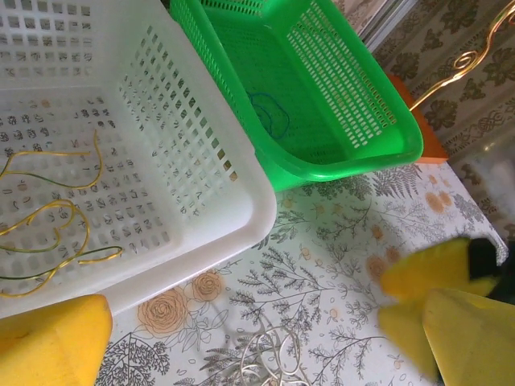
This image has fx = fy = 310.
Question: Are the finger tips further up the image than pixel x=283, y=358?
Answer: Yes.

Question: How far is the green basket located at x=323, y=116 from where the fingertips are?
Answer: I'd put it at 429 millimetres.

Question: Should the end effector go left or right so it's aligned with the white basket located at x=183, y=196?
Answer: Left, I think.

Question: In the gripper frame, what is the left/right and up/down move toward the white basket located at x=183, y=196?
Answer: Move 70 millimetres to the left and 51 millimetres down.

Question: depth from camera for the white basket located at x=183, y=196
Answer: Roughly 276 millimetres from the viewpoint.

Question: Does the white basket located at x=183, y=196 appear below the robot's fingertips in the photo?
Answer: No.

